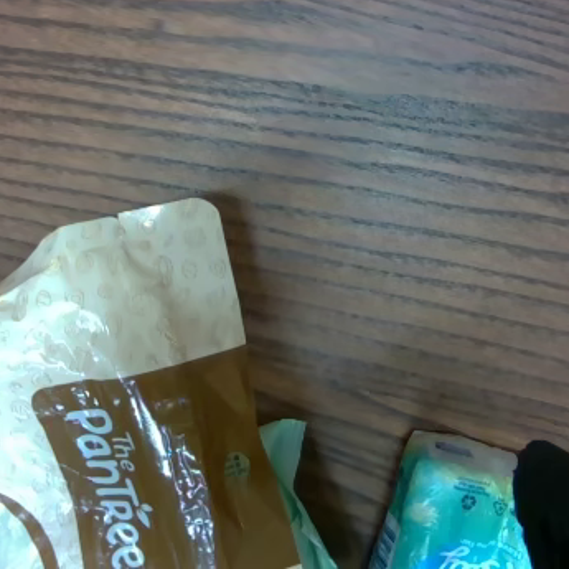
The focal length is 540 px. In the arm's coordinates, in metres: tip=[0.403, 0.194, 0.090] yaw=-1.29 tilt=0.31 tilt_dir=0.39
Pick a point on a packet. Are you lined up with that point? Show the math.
Packet: at (452, 528)
Where the gripper would land: (269, 334)
Offset right in the picture: about 0.059 m
Offset up in the picture: about -0.055 m
Picture right, in the arm's axes = (cos(yaw), sin(yaw)) = (cos(-1.29), sin(-1.29)) = (0.277, -0.961)
Picture up, in the arm's axes = (-sin(yaw), cos(yaw)) = (0.961, 0.277)
Move = offset right * picture right + offset up * picture up = 0.059 * (0.277, -0.961) + (-0.055) * (0.961, 0.277) = (-0.037, -0.072) m
Target = tip + move = (0.403, 0.194) + (-0.037, -0.072) = (0.366, 0.122) m
Distance to move = sqrt((-0.037)^2 + (-0.072)^2) = 0.081 m
Lined up (within 0.02 m)? 0.081 >= 0.02, so no
